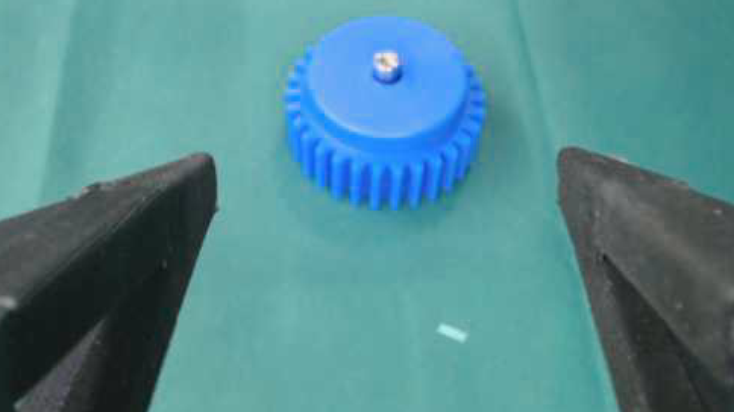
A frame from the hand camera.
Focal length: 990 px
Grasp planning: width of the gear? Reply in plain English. The gear is roughly 3.5 inches across.
